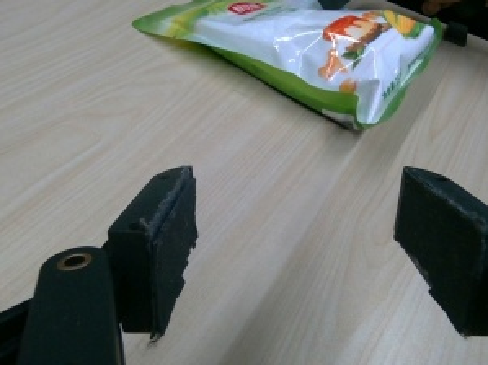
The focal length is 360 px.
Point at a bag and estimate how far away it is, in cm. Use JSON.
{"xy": [304, 39], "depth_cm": 23.8}
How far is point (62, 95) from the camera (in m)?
0.220
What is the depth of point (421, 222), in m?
0.090
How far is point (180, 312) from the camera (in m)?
0.147
